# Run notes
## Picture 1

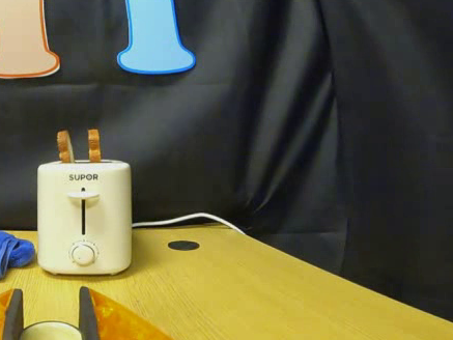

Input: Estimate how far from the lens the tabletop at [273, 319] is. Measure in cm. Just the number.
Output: 31.7
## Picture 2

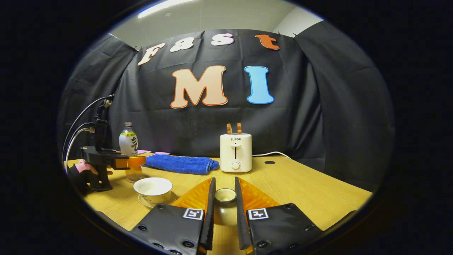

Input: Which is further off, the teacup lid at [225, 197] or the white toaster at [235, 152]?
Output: white toaster
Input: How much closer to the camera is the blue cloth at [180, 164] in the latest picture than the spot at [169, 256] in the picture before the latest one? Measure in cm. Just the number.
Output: 7.0
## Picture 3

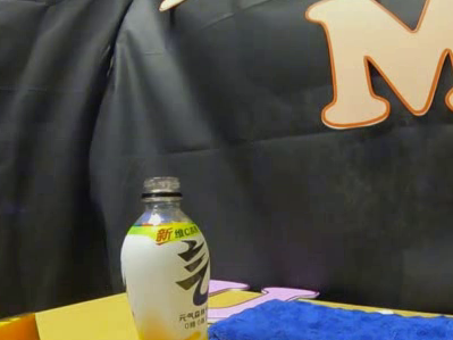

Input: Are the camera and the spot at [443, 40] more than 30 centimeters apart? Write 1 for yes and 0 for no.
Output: 1
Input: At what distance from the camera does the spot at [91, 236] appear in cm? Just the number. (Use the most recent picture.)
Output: 109.1
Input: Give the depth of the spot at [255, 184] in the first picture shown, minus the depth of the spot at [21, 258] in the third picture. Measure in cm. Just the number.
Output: -16.2
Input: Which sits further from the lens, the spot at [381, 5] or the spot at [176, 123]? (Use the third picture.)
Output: spot at [176, 123]
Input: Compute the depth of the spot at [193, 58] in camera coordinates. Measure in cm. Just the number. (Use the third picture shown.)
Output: 96.5
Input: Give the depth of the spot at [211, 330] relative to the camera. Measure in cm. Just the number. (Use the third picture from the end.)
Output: 29.4
